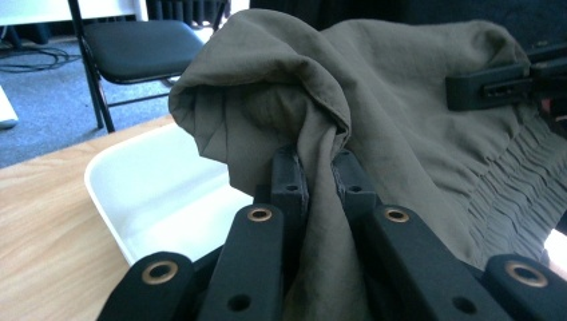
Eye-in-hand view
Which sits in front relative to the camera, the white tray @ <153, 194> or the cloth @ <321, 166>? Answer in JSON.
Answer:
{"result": "cloth"}
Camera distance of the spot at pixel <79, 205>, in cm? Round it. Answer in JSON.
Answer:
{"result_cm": 31}
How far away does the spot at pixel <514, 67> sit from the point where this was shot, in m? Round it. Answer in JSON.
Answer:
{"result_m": 0.17}
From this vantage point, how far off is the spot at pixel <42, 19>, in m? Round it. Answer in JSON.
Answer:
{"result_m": 1.57}
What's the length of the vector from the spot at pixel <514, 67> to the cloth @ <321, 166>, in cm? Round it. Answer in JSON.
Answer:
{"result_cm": 16}
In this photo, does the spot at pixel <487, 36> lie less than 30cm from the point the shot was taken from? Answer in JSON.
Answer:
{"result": true}
